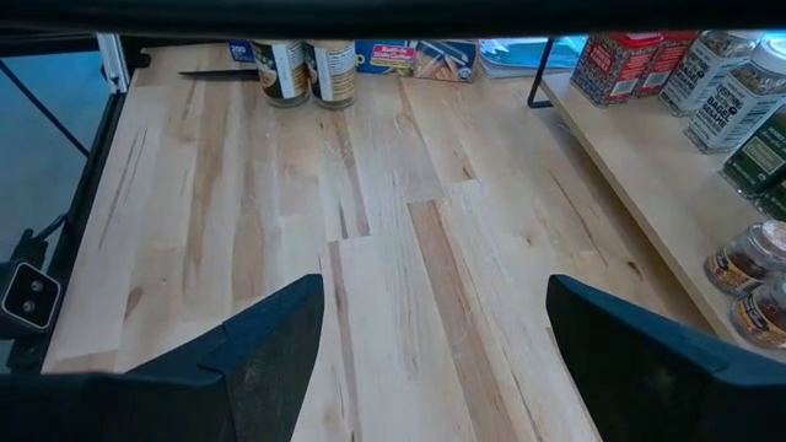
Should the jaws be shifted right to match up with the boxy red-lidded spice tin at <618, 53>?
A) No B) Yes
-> B
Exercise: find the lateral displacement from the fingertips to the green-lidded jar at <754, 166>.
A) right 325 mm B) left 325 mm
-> A
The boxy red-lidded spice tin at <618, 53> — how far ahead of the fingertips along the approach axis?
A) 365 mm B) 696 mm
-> A
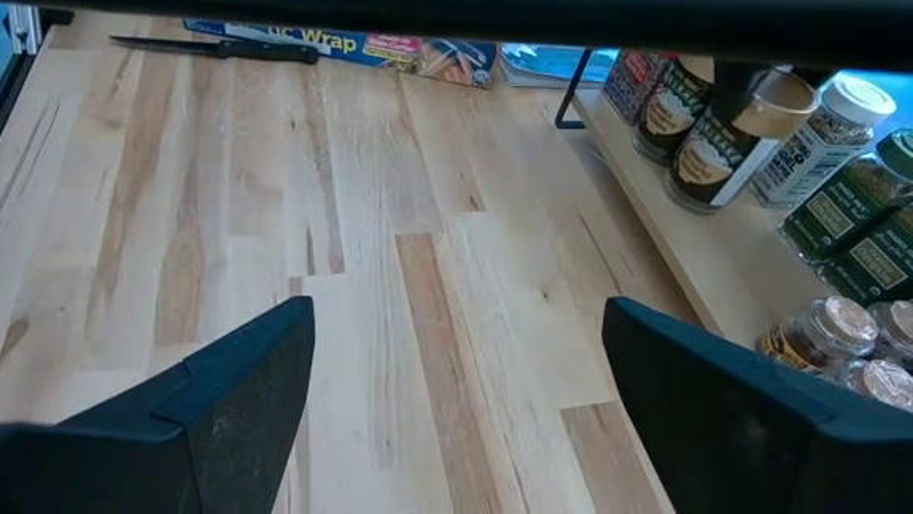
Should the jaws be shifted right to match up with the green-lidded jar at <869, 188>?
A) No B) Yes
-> B
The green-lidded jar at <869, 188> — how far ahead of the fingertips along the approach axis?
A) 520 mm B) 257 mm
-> B
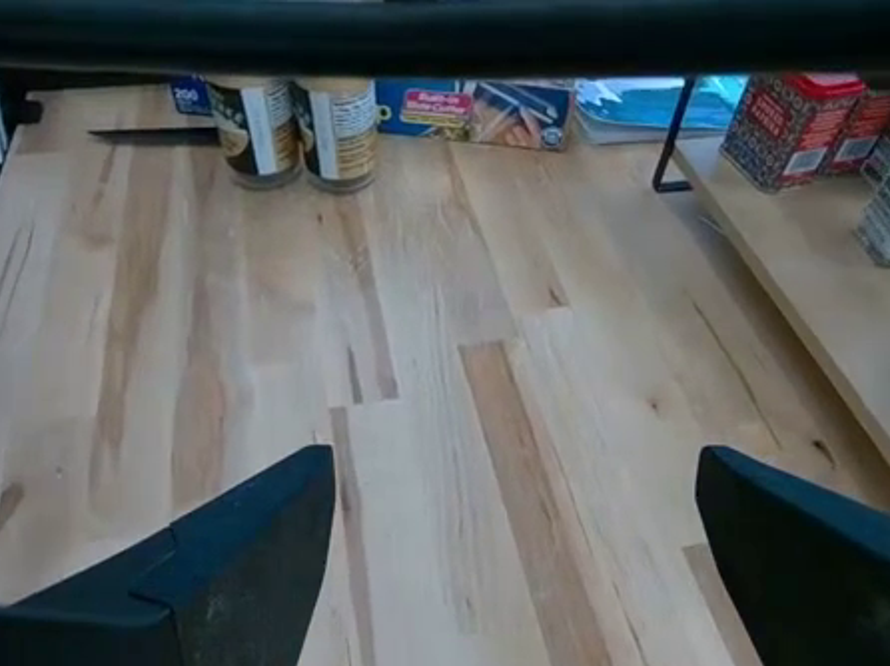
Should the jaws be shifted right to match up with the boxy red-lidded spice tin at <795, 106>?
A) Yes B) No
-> A
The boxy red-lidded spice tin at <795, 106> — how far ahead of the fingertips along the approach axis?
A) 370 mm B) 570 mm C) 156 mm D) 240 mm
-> A
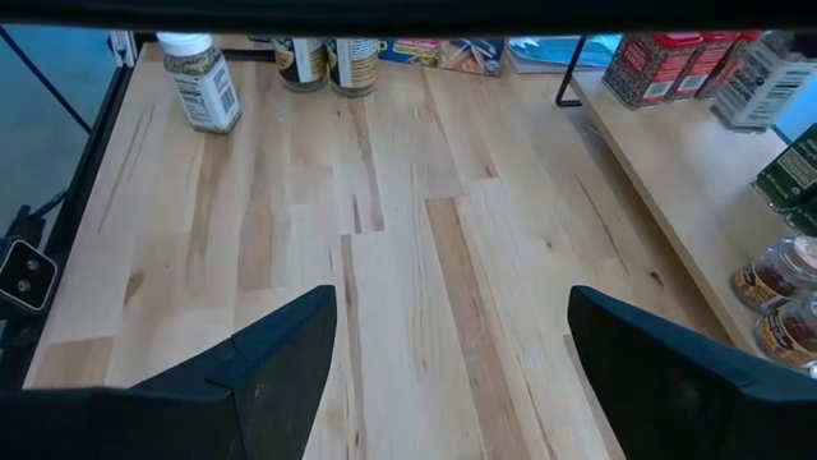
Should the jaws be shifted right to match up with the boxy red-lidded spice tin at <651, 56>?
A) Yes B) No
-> A
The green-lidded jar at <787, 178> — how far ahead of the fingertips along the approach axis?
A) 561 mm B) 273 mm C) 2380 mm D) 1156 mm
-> B
